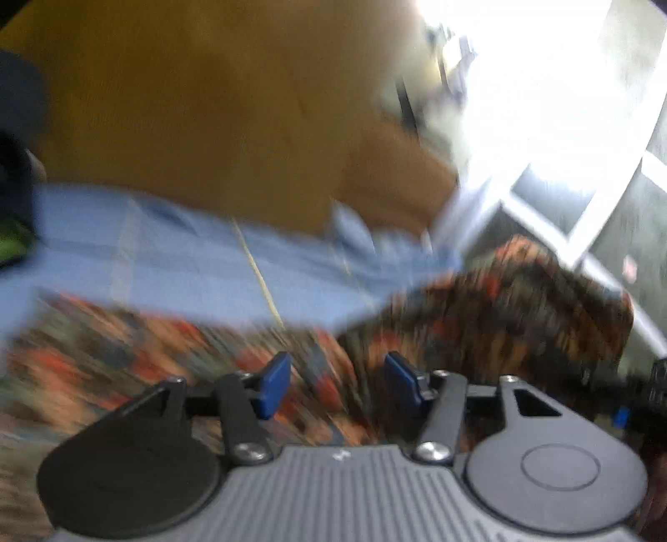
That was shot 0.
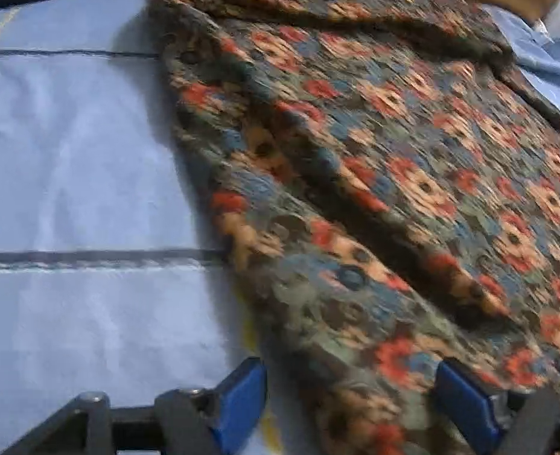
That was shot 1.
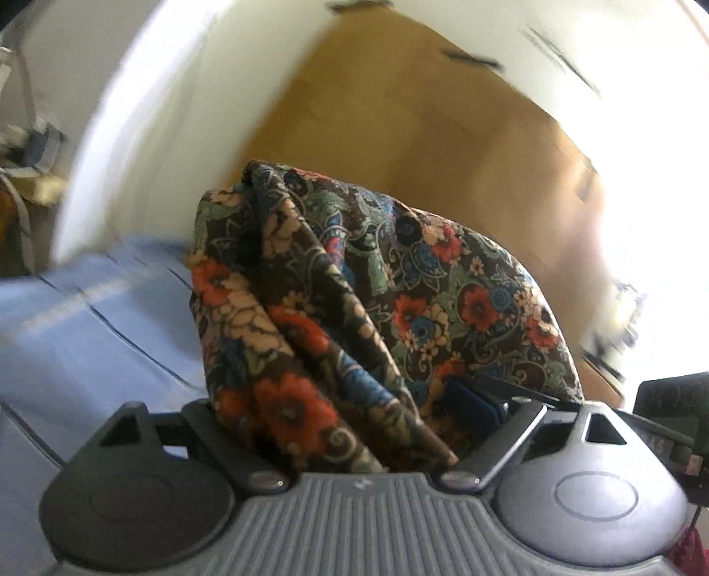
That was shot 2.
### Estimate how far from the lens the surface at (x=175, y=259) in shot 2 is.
18.2 inches.

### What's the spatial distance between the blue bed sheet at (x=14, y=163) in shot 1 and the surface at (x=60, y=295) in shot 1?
Around 3.1 inches, point to point.

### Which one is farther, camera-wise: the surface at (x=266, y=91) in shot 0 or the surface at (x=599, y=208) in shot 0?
The surface at (x=599, y=208) in shot 0 is further.

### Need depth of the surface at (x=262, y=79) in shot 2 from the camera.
Its depth is about 17.3 inches.

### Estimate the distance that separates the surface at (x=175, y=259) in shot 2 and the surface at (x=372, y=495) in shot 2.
Roughly 20.4 inches in a straight line.

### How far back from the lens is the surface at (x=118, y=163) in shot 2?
It's 15.4 inches away.

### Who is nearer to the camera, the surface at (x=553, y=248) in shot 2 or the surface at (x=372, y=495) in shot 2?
The surface at (x=372, y=495) in shot 2 is the nearer one.

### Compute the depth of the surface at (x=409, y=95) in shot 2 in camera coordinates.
Its depth is about 18.1 inches.

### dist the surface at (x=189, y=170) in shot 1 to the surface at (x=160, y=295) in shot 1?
2.8 inches or so.

